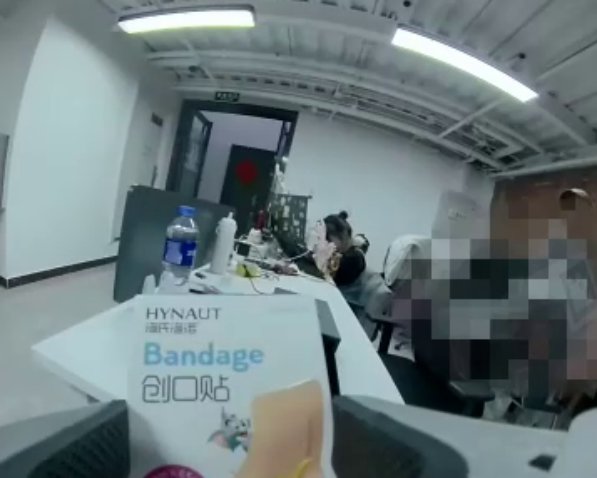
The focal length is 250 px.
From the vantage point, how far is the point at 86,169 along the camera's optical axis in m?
2.016

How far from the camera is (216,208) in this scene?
856 mm

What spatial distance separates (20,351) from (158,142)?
132.65 inches

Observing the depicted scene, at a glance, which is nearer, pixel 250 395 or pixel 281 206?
pixel 250 395

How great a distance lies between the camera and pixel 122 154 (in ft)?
8.365

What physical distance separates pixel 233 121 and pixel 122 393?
458.6 cm

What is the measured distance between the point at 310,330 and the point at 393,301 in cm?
179.1

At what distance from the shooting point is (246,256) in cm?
126.7

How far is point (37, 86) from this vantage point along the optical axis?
4.088 feet

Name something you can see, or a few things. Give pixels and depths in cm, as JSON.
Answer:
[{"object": "package", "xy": [231, 445], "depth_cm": 6.6}]

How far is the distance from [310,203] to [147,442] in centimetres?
392.9

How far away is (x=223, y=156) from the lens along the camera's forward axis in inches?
166.28

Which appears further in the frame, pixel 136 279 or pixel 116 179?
pixel 116 179

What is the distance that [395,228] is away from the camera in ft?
12.698

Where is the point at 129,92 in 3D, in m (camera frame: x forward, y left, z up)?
(2.400, 1.851, 1.833)

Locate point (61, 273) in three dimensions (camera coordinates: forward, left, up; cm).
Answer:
(180.7, 235.5, -26.1)

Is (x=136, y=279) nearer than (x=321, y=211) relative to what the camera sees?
Yes

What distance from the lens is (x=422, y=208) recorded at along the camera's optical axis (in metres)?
3.843
